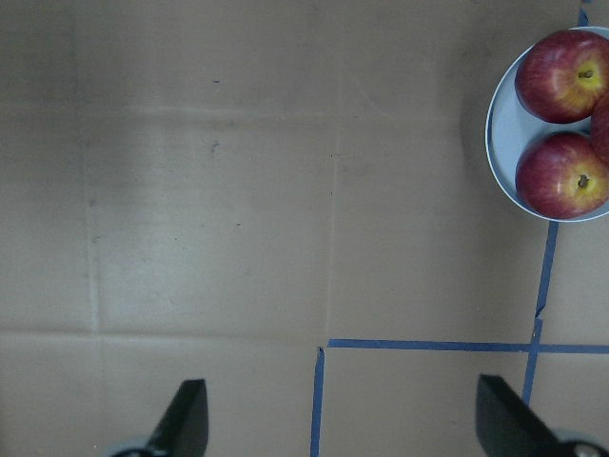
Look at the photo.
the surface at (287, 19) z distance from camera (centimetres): 41.6
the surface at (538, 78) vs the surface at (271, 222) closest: surface at (538, 78)
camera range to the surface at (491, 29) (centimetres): 42.1
